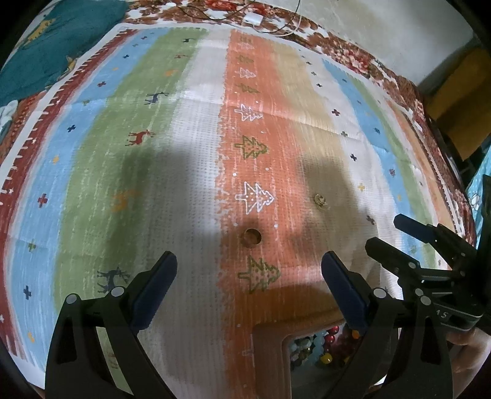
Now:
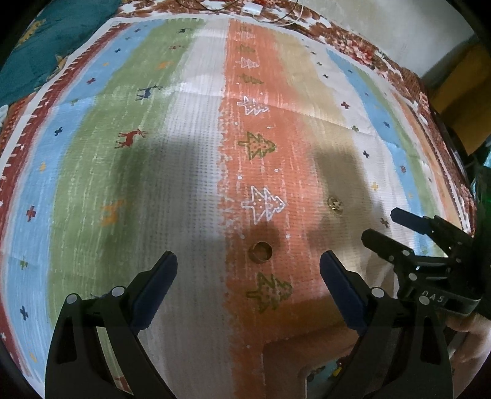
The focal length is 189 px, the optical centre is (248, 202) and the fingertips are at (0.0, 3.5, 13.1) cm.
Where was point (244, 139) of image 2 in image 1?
[240, 142]
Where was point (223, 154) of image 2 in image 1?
[221, 154]
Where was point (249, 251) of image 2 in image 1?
[241, 236]
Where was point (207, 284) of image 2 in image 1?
[203, 264]
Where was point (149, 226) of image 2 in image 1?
[155, 212]
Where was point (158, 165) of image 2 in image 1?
[164, 162]
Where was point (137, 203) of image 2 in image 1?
[145, 193]
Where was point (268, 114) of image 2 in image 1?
[262, 121]
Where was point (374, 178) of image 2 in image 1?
[361, 179]
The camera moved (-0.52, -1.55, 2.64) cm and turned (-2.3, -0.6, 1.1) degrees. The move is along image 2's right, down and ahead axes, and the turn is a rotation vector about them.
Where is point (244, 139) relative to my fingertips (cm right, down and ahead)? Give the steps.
In image 1: (240, 142)
Lens distortion: small
With the camera's turn undone = (240, 142) rotated by (2.3, 0.6, -1.1) degrees = (241, 134)
Shift in y = 134 − 139 = -5 px, too small to triangulate
Estimated depth ≈ 20.3 cm
Right of the camera ≈ -0.5 cm
Down from the camera ≈ -7.0 cm
Offset = (right, down, depth) − fingertips = (-0.5, -7.0, 20.3) − (0.0, 3.5, 13.1) = (-0.5, -10.5, 7.2) cm
Is that point where the fingertips would close? no
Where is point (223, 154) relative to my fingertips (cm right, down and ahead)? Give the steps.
In image 1: (221, 154)
Lens distortion: small
With the camera's turn undone = (221, 154) rotated by (2.3, 0.6, -1.1) degrees = (222, 146)
Shift in y = 146 − 154 = -8 px, too small to triangulate
Estimated depth ≈ 18.9 cm
Right of the camera ≈ -2.6 cm
Down from the camera ≈ -5.0 cm
Offset = (right, down, depth) − fingertips = (-2.6, -5.0, 18.9) − (0.0, 3.5, 13.1) = (-2.6, -8.5, 5.8) cm
Is that point where the fingertips would close? no
